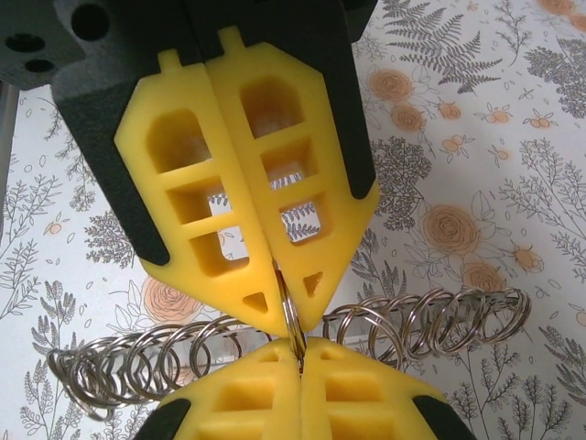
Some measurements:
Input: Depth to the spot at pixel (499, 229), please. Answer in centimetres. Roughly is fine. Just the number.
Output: 26
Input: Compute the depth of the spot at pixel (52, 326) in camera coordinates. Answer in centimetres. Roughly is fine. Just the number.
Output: 22
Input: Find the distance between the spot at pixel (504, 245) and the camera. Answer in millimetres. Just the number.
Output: 252
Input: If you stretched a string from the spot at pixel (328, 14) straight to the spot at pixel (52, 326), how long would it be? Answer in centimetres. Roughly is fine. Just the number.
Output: 24
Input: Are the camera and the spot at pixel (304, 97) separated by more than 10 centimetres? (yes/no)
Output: No
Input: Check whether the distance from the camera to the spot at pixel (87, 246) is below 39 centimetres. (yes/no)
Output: Yes
